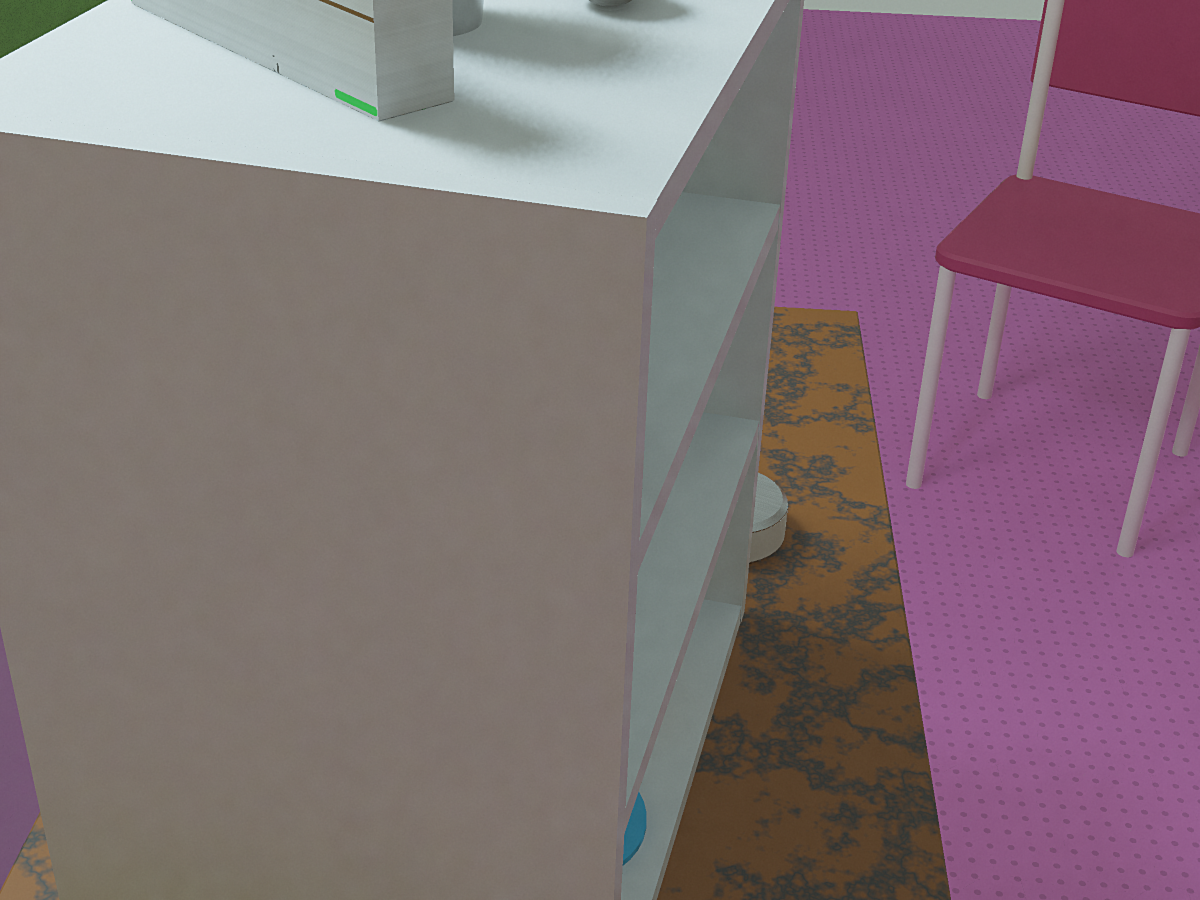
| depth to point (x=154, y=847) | 77.2 centimetres. |
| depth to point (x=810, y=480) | 122.7 centimetres. |
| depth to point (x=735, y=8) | 74.0 centimetres. |
